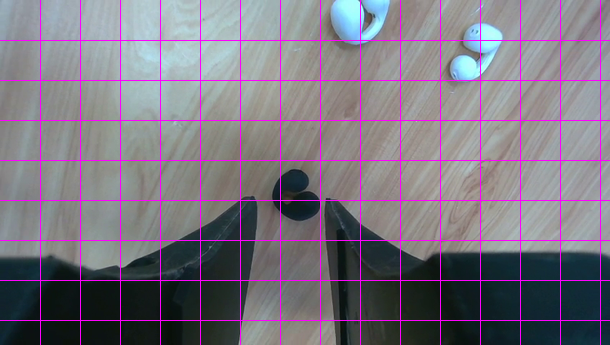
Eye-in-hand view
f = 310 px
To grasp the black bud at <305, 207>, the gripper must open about 1.9 cm.
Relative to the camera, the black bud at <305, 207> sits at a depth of 16.8 cm.
